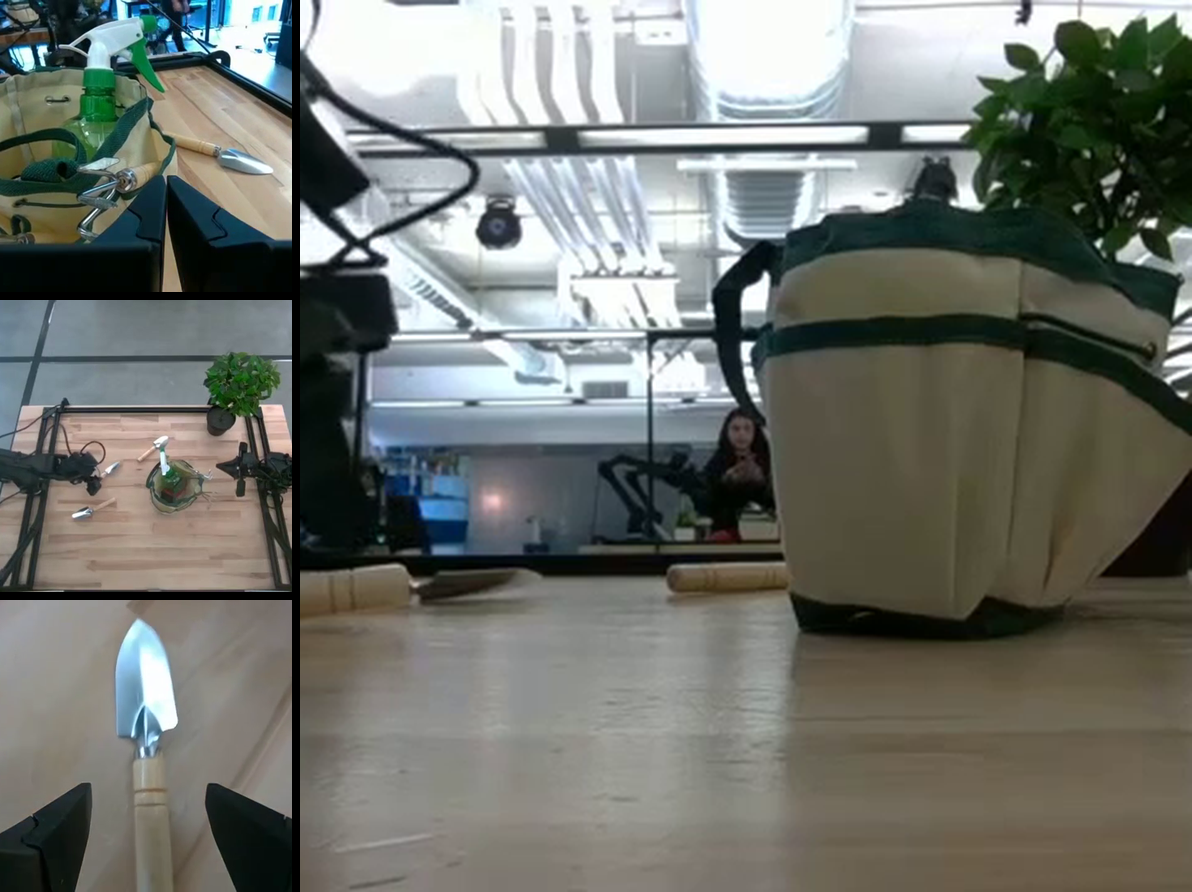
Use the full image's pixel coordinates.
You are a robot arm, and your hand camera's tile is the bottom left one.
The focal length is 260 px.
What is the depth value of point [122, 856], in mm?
132 millimetres
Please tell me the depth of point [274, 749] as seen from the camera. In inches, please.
6.4 inches
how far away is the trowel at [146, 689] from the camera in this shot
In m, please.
0.146 metres
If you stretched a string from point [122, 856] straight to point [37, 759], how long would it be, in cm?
6.8 centimetres
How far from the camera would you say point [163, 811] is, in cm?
13.1 centimetres
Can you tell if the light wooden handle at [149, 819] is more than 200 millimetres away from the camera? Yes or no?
no
